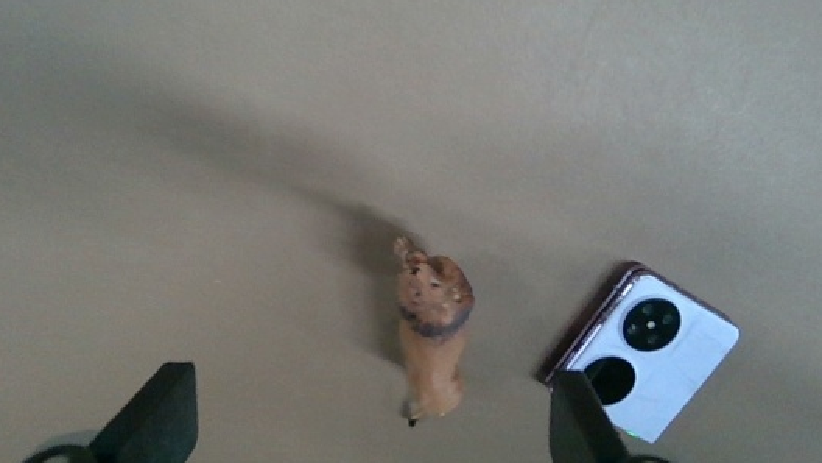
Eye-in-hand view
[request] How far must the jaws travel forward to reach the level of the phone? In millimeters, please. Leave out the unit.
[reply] 153
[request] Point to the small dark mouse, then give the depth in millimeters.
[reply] No small dark mouse in this image
